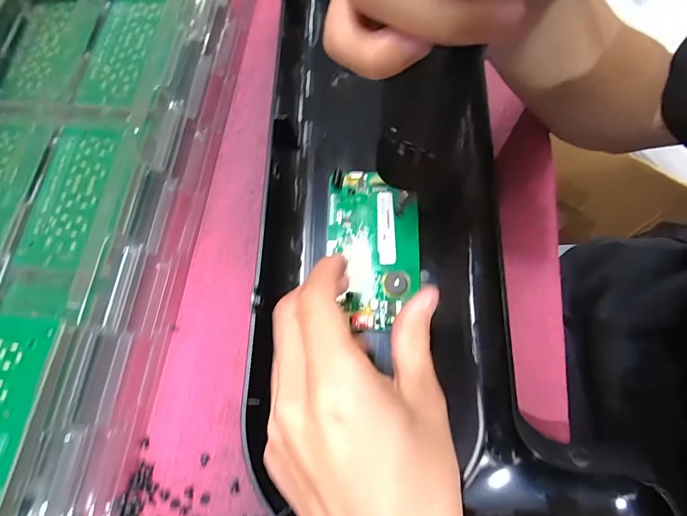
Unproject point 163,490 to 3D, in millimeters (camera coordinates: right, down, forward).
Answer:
(-106, 136, 234)

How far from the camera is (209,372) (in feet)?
0.831

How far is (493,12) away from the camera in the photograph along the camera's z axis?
111 mm

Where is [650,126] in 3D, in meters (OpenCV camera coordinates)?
(0.226, -0.097, 0.293)

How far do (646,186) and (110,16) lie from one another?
65.8 centimetres

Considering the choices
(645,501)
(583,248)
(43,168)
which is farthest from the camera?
(583,248)

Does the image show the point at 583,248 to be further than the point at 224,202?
Yes

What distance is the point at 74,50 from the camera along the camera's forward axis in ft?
0.962

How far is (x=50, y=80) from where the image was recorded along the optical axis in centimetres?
28.7

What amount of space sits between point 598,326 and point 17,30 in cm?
56.1

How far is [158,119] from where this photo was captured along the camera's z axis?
0.272m

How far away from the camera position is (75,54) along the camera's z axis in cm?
29.2

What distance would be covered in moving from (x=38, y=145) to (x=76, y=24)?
0.106 metres

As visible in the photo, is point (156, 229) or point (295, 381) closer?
point (295, 381)

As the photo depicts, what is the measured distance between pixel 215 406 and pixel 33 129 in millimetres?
225

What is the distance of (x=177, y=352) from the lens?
258 mm

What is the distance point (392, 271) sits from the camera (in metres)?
0.253

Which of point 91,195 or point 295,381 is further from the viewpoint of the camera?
point 91,195

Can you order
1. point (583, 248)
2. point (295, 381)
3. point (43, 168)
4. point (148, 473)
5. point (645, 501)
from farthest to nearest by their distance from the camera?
1. point (583, 248)
2. point (43, 168)
3. point (148, 473)
4. point (645, 501)
5. point (295, 381)

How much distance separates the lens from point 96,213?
25.0 centimetres

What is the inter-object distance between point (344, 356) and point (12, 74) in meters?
0.330

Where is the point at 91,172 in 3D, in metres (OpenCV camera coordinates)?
(-0.163, -0.055, 0.259)

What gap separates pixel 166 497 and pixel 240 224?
17.4 centimetres
